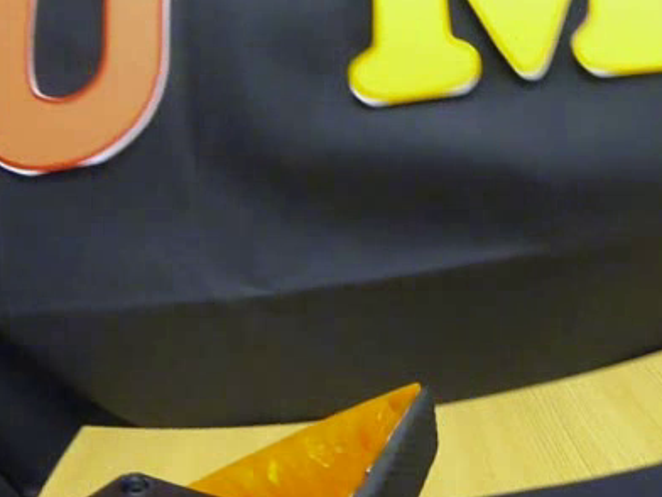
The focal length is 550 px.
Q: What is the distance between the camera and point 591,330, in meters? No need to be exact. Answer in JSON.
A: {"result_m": 0.50}
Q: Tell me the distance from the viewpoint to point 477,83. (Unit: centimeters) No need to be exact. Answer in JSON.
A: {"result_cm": 43}
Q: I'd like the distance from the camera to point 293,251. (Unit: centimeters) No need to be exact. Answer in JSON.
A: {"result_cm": 49}
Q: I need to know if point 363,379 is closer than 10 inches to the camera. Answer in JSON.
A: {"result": false}
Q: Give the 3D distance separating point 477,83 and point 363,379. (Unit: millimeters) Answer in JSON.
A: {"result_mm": 339}
